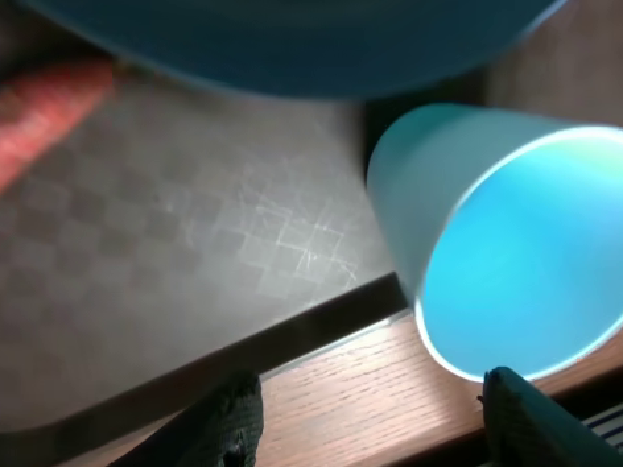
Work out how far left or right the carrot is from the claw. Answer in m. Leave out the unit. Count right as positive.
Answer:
-0.099
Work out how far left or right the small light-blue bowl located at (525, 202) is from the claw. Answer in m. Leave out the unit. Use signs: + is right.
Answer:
+0.061
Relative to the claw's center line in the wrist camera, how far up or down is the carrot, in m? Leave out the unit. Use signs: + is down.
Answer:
-0.049
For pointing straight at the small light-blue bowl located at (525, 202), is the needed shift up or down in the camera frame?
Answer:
up
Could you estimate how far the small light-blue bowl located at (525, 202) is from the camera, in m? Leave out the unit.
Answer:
0.164
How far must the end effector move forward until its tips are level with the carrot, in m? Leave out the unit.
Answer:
0.052
